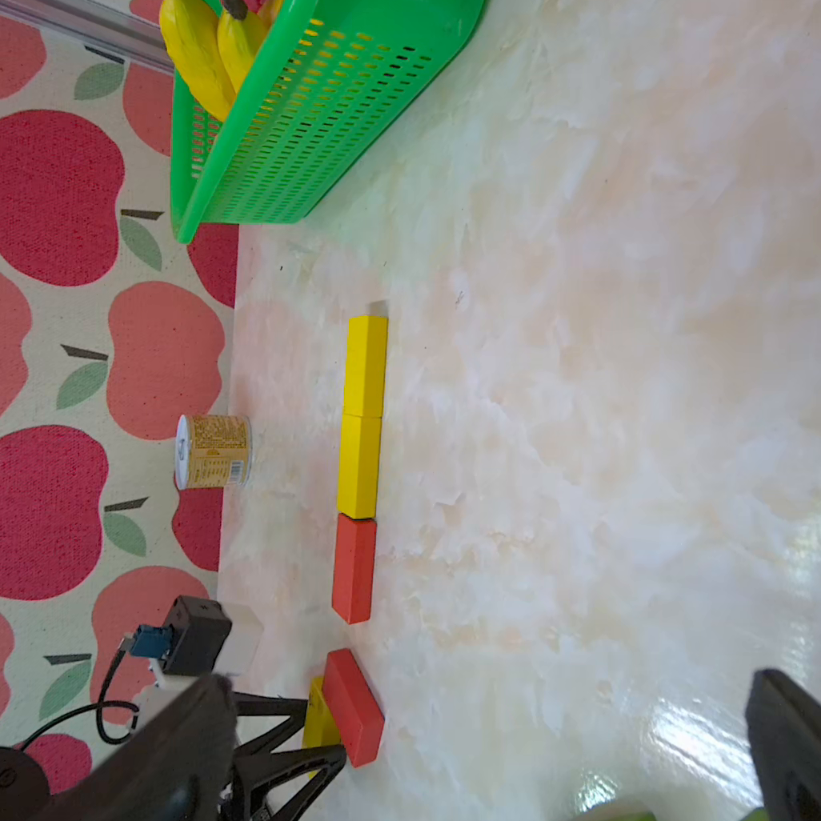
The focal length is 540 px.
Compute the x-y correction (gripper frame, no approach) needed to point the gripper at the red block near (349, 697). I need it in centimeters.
Left: 8.3 cm, then down: 21.4 cm.

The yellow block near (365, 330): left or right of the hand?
Left.

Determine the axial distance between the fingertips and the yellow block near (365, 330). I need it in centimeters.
About 26.3 cm.

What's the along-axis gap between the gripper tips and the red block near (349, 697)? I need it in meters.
About 0.159 m.

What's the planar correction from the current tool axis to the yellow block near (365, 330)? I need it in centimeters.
Left: 7.5 cm, then down: 2.6 cm.

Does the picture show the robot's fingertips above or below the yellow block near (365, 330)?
Below.

